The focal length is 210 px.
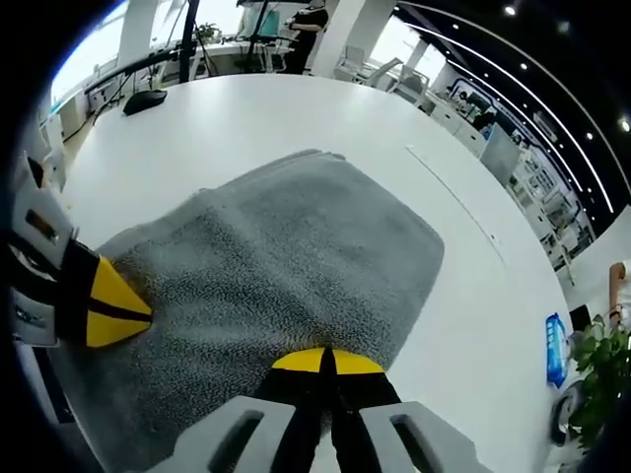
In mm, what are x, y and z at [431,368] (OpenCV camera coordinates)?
(86, 94, 131)

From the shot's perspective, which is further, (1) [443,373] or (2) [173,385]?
(1) [443,373]

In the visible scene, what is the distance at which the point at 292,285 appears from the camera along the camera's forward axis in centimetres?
11.9

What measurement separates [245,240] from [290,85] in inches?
18.55

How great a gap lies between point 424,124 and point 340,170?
0.589 m

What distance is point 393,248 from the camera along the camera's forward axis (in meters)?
0.166

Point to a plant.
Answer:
[592, 384]

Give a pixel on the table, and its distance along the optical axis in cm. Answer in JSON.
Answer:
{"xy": [246, 118], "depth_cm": 23.7}

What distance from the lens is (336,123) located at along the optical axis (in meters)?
0.299

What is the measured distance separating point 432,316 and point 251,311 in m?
0.145

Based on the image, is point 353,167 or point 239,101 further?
point 239,101

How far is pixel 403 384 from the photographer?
0.119 m

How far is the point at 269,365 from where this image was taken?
96 millimetres

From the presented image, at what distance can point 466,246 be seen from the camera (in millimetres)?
231

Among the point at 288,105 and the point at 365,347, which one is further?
the point at 288,105

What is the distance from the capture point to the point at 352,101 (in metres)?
0.422

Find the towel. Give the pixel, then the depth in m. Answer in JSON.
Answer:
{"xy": [286, 256], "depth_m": 0.130}

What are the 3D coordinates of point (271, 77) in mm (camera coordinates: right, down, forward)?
(-140, -471, 403)

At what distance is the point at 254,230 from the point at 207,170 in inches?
3.81

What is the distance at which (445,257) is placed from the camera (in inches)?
7.99
